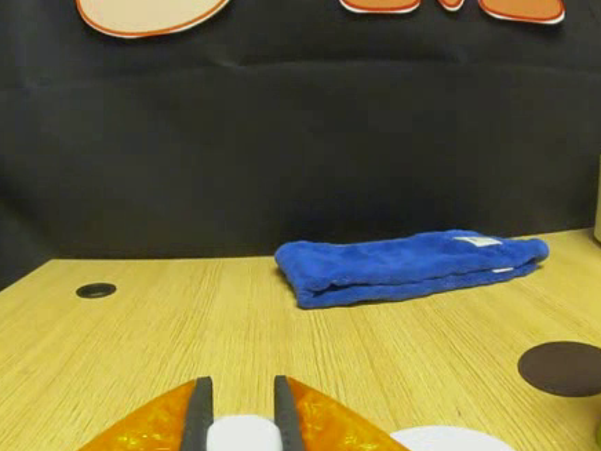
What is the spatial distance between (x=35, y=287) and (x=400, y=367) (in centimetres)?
51.2

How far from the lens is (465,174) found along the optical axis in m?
0.652

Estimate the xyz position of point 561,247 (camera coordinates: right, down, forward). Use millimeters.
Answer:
(438, 50, 645)

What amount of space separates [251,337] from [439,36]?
0.529 m

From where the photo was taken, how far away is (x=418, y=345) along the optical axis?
0.416 meters

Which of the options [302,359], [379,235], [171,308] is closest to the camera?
[302,359]

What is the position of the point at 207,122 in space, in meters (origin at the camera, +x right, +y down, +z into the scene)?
(-0.136, -0.174, 0.626)

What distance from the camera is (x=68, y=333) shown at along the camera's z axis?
43.0 centimetres

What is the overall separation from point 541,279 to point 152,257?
0.602m

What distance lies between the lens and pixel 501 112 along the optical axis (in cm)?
61.4

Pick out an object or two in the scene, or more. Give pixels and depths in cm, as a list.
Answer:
- white teacup lid [246, 448]: 10.7 cm
- folded blue towel [410, 264]: 55.7 cm

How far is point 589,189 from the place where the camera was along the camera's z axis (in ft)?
2.181

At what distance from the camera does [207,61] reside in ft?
1.948

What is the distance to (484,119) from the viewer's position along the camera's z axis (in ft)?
2.031

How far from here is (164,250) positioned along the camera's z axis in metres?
0.702

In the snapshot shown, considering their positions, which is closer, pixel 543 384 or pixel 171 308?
pixel 543 384

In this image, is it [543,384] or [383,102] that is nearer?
[543,384]

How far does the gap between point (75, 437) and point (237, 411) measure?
12.7 cm
